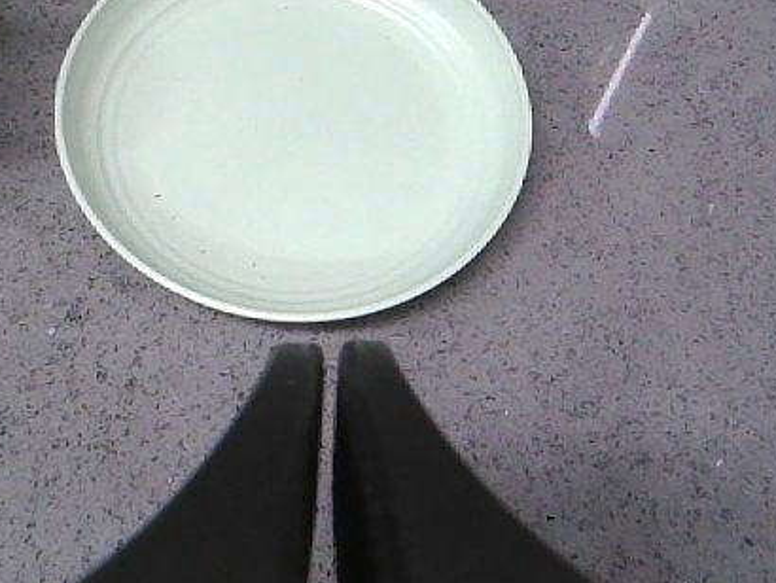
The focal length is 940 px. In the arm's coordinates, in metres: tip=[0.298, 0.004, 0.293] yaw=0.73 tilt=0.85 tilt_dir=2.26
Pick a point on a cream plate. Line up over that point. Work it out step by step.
Cream plate: pixel (292, 112)
Spot straight below the gripper: (278, 578)
Offset right in the image ~ -0.001 m
Offset up in the image ~ 0.188 m
Image right, in the arm's axes = (cos(yaw), sin(yaw)) = (cos(0.73), sin(0.73)) = (0.745, 0.667)
Image up, in the arm's axes = (-sin(yaw), cos(yaw)) = (-0.667, 0.745)
Move = offset right * image right + offset up * image up = -0.001 * (0.745, 0.667) + 0.188 * (-0.667, 0.745) = (-0.126, 0.139) m
Goal = tip + move = (0.298, 0.004) + (-0.126, 0.139) = (0.172, 0.143) m
Length of the move = sqrt((-0.126)**2 + 0.139**2) = 0.188 m
Lined up to begin with (within 0.02 m)? 0.188 >= 0.02, so no
